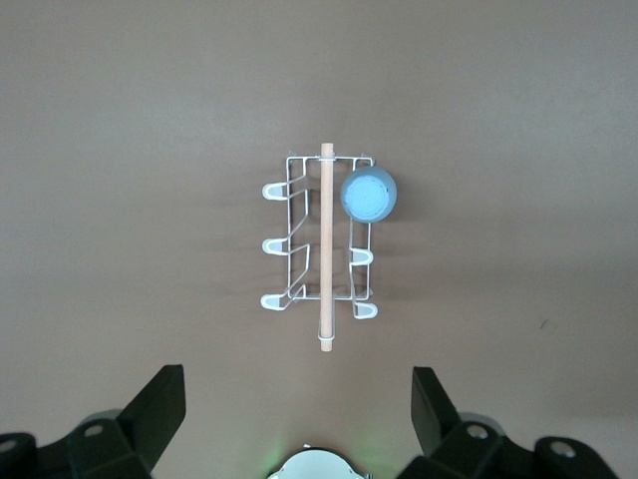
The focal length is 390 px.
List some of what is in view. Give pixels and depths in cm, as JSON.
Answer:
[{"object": "cup holder", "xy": [326, 250], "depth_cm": 45.8}]

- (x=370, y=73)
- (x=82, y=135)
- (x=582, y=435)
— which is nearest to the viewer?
(x=370, y=73)

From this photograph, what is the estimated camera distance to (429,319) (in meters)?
0.649

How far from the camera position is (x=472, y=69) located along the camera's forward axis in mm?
568

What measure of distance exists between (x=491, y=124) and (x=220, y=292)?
0.510 metres

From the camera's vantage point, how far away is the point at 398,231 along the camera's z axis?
2.038 feet

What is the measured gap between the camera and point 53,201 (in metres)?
0.636

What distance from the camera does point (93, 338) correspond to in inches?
26.94

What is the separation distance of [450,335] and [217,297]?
40.0cm

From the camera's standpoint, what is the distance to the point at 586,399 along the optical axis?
66.5 centimetres

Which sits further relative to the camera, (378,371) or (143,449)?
(378,371)

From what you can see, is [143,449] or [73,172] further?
[73,172]

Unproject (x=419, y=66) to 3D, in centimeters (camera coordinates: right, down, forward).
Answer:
(14.4, -26.3, 57.1)

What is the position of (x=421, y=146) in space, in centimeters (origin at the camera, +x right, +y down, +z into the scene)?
(15.2, -15.0, 59.3)

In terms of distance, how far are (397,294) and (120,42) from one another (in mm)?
586

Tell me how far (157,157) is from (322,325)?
0.384 meters

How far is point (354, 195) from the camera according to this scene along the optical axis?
46.1 cm

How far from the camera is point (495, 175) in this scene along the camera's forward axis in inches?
23.50
